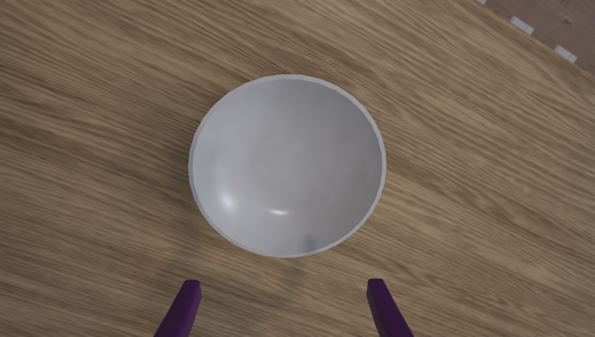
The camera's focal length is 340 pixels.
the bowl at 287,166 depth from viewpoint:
10.7 inches
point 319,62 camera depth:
9.8 inches
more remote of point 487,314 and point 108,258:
point 487,314
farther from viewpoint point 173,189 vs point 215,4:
point 173,189
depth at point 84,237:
11.5 inches
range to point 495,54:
10.0 inches
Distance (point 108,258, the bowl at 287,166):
7.1 inches
